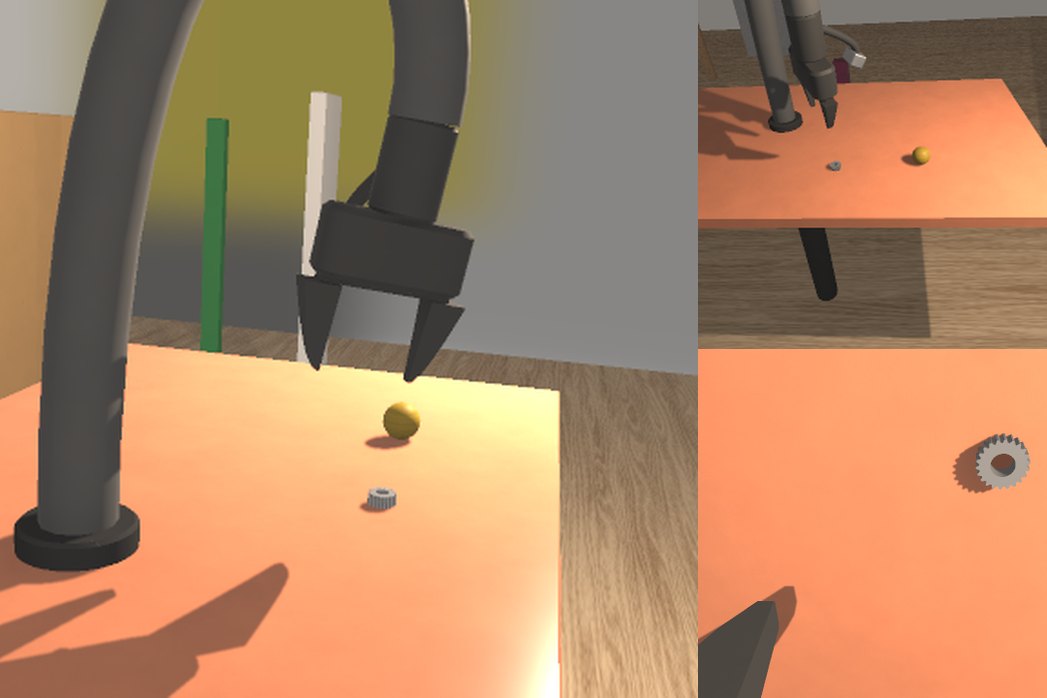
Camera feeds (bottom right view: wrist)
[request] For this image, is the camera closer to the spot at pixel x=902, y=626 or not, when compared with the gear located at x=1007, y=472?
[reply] nope
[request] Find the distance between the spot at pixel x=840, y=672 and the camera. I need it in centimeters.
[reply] 30.5 centimeters
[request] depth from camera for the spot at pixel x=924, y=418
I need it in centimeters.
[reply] 21.0 centimeters
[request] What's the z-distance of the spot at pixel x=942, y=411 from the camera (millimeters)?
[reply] 207 millimeters
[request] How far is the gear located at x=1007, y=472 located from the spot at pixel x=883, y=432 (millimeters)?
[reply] 64 millimeters
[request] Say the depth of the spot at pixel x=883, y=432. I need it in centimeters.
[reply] 21.7 centimeters
